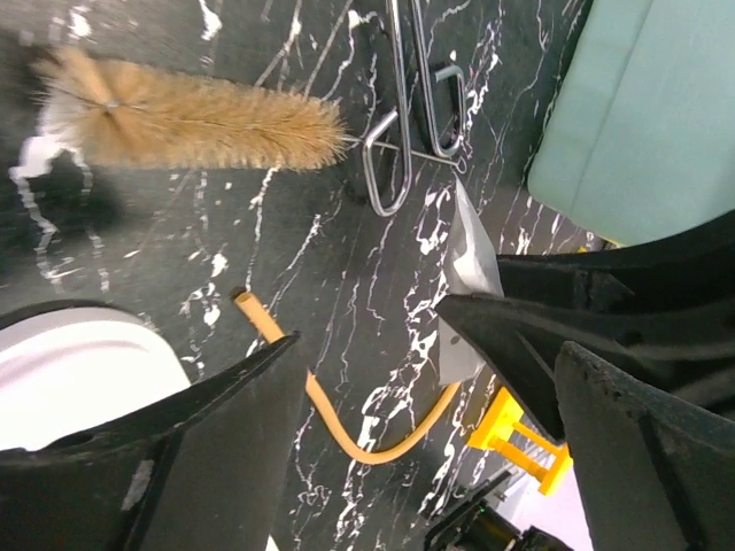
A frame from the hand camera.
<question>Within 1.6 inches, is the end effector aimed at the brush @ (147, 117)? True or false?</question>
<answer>false</answer>
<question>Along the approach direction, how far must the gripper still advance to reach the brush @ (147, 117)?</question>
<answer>1.1 inches</answer>
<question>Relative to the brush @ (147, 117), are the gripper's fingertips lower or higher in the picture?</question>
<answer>lower</answer>
